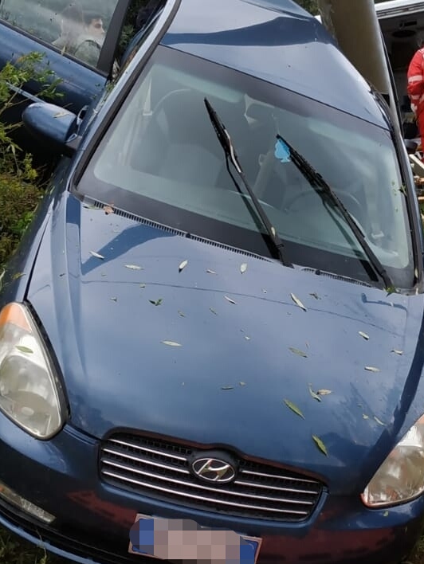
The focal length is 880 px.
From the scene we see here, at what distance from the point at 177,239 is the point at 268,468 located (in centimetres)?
97

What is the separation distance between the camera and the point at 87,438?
243 centimetres

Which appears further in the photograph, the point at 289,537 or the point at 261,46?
the point at 261,46

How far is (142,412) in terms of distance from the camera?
2.44m

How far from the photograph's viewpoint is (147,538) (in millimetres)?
2400

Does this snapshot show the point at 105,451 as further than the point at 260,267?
No

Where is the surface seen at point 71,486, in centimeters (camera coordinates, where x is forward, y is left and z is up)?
(242, 38, -56)

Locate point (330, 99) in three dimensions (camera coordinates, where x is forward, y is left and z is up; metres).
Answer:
(3.92, -0.53, 0.81)

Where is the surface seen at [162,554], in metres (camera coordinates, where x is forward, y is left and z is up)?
(2.39, 0.13, -0.74)

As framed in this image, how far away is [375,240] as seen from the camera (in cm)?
341

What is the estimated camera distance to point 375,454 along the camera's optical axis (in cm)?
257

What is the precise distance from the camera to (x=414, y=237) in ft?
11.7

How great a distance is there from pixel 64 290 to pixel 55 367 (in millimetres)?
320

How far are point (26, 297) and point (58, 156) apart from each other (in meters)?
1.79

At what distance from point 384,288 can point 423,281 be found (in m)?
0.27

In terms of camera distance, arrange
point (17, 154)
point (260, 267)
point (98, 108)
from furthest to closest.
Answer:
point (17, 154) > point (98, 108) > point (260, 267)

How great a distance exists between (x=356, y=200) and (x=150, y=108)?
3.03ft

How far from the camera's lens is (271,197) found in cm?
337

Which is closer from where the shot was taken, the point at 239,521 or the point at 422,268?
the point at 239,521

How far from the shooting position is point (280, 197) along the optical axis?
3.38 meters

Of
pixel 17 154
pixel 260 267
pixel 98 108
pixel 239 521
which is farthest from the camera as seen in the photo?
pixel 17 154

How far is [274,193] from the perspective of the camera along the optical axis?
3386 mm

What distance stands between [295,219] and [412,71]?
6.12m
